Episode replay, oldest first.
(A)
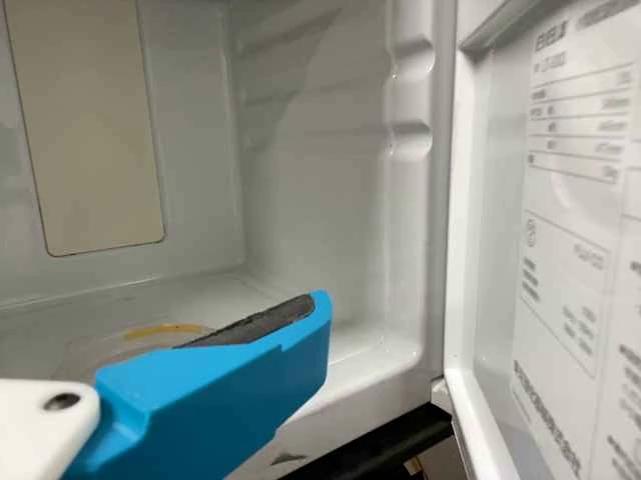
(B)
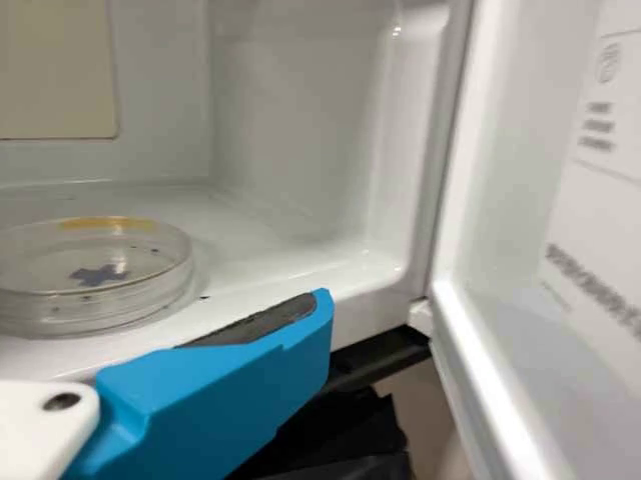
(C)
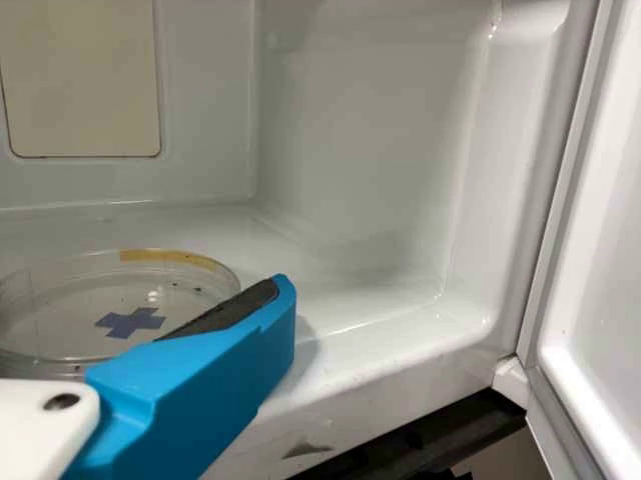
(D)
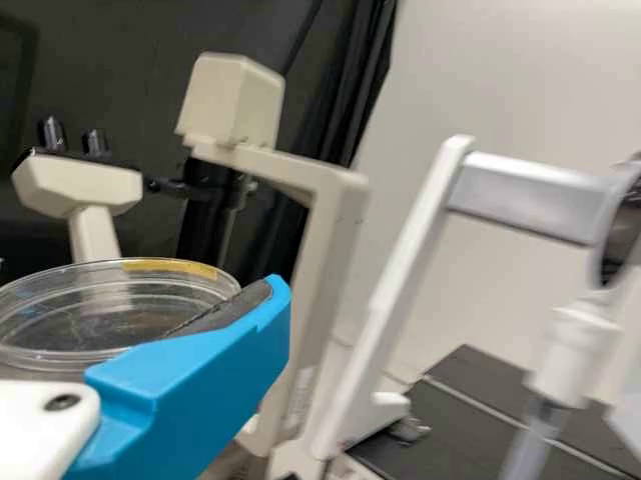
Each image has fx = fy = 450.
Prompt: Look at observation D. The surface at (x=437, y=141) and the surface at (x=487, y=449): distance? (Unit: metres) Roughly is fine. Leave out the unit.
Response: 0.58

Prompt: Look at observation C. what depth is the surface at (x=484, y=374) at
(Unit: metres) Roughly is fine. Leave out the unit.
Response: 0.21

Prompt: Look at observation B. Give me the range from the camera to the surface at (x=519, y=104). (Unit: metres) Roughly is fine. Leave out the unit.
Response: 0.18

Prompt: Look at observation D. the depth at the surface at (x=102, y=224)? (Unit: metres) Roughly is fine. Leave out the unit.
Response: 0.41

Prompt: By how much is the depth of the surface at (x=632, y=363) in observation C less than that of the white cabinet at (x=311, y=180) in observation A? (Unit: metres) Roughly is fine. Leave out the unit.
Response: 0.21

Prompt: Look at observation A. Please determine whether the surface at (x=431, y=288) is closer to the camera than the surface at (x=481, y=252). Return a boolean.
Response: false

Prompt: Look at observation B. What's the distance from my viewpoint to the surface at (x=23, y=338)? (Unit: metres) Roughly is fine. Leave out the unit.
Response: 0.18

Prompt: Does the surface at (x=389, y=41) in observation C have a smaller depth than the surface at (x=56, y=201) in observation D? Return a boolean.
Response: true

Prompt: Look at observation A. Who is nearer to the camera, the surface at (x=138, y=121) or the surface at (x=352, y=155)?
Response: surface at (x=352, y=155)

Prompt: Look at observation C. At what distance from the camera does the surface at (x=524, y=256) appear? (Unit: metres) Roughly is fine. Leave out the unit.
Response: 0.20

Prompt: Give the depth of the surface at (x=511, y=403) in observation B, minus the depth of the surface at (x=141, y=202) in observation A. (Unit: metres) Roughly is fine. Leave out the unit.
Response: -0.24

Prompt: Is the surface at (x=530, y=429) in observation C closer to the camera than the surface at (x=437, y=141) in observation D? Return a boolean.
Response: true

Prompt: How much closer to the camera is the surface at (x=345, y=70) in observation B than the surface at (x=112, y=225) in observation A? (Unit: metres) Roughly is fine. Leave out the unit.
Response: 0.11

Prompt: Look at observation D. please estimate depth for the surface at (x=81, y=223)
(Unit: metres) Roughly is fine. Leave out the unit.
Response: 0.40

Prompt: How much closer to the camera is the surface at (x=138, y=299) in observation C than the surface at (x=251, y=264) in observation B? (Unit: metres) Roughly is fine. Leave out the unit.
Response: 0.05

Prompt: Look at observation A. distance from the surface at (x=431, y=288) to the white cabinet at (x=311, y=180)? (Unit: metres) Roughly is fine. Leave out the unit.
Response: 0.13

